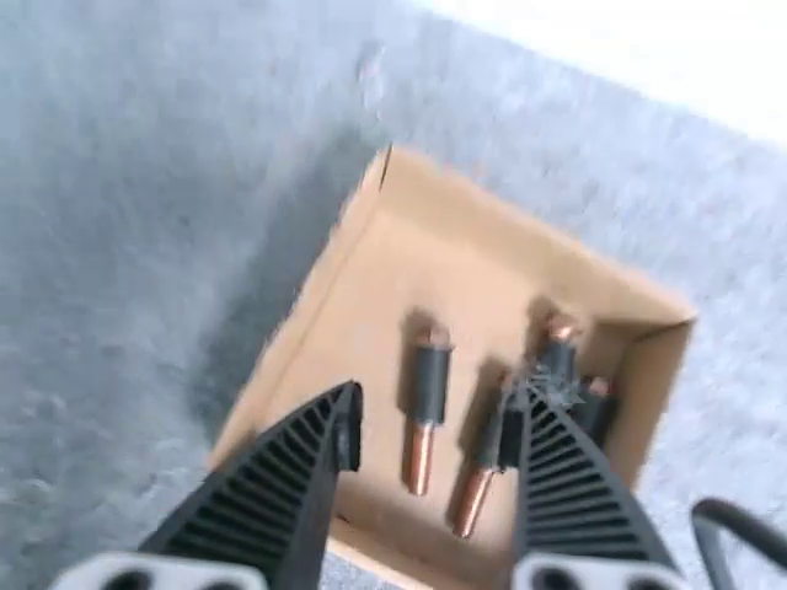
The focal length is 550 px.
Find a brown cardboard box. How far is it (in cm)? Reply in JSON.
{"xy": [422, 242], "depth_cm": 28.1}
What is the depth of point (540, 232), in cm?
23.8
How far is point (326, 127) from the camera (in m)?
0.289
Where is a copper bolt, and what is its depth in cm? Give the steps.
Position in the image: (480, 479)
Edges: (459, 537), (483, 468)
Apparent span = √((483 - 459)² + (537 - 468)²) = 73 px
True span ≈ 3.2 cm
Distance from the camera = focal length × true span / apparent span = 550 × 3.2 / 73 = 24.1 cm
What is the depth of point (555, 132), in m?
0.305
